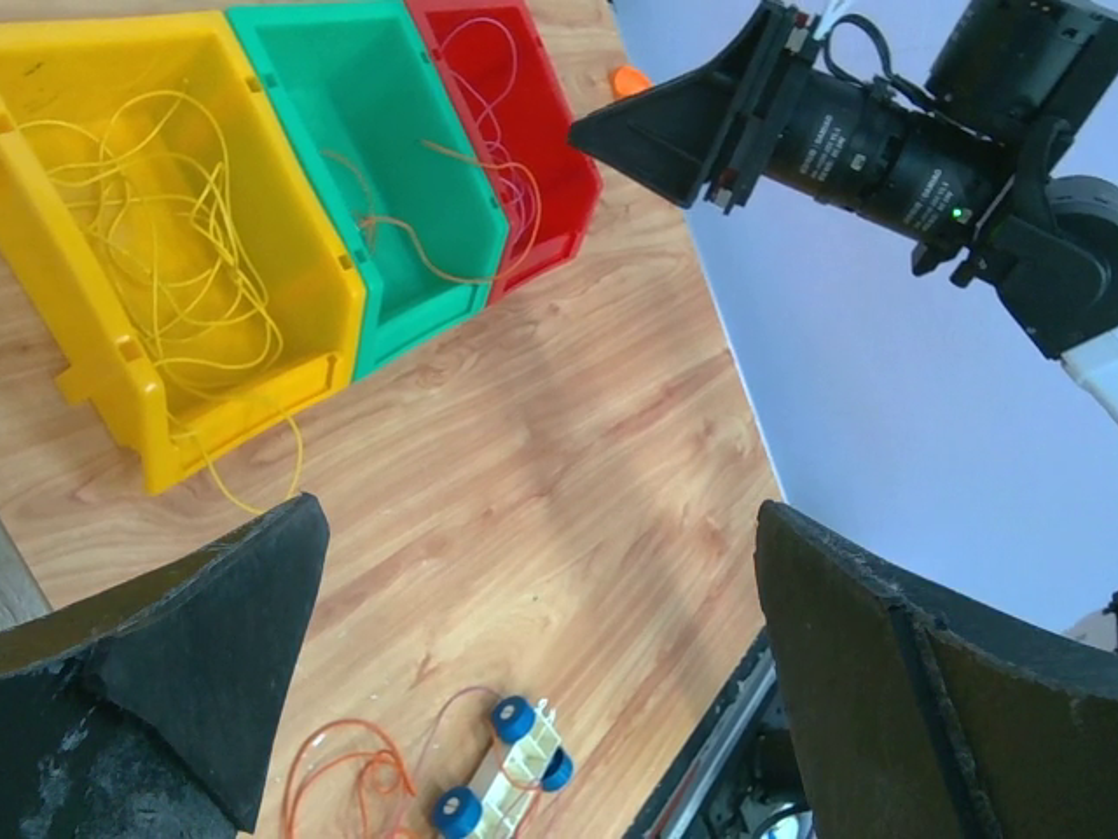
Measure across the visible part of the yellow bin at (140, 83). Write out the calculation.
Actual span ≈ 12.9 cm
Edge pixels: (17, 276), (283, 133)
Apparent span = sqrt((283 - 17)^2 + (276 - 133)^2) = 302 px
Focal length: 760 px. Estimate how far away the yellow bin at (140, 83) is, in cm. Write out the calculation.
Distance = focal length * actual span / apparent span = 760 * 12.9 / 302 = 32.5 cm
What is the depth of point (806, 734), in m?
0.119
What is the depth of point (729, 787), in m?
0.644
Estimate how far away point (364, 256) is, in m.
0.373
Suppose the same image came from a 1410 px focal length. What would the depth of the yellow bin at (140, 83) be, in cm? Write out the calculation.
Distance = focal length * actual span / apparent span = 1410 * 12.9 / 302 = 60.2 cm
